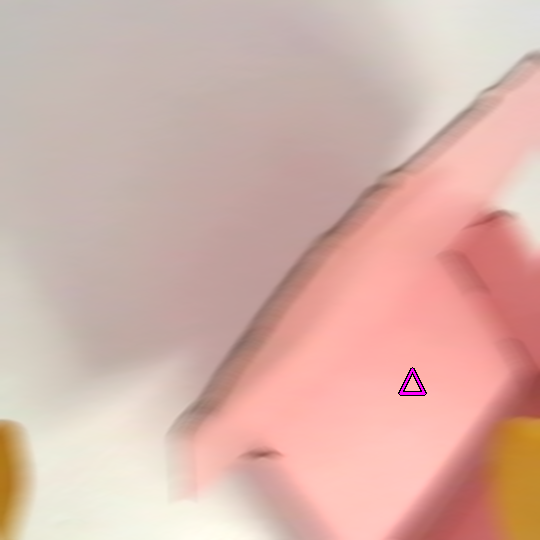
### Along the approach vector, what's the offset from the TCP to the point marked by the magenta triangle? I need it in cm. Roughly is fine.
14

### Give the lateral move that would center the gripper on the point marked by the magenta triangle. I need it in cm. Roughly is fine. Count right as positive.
7

